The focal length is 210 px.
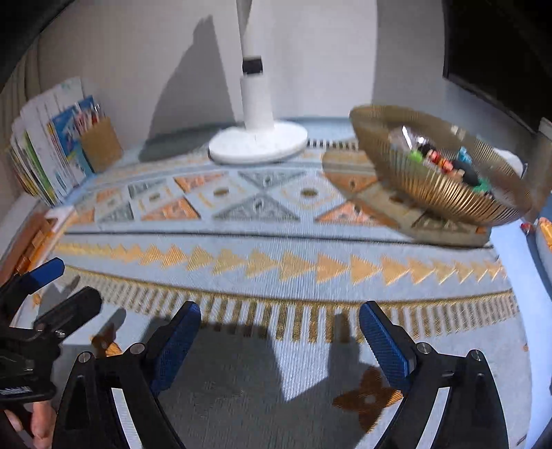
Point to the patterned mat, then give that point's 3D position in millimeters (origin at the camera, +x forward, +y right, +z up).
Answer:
[276, 249], at (174, -1, -4)

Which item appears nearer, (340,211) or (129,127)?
(340,211)

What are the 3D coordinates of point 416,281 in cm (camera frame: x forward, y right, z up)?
(14.2, 11.0, -2.9)

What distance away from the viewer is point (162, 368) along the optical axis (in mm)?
61

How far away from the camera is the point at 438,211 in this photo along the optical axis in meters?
0.161

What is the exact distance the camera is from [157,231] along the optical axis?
0.655 ft

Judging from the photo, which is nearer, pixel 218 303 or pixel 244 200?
pixel 218 303

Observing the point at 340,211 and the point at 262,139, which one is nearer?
the point at 340,211

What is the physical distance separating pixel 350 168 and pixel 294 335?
218mm

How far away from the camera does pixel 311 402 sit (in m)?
0.097

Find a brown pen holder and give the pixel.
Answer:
[102, 145]

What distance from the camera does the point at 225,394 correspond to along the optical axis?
102 millimetres

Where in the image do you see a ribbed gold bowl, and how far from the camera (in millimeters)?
[431,187], 135 millimeters

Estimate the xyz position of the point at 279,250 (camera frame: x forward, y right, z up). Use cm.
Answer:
(17.3, 0.1, -0.5)

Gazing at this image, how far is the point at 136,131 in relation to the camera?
1.276ft

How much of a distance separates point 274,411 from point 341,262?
0.117 meters

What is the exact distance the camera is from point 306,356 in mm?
117

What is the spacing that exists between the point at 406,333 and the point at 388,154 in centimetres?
14.5

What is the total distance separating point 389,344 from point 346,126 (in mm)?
391

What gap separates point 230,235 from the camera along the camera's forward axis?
7.39 inches
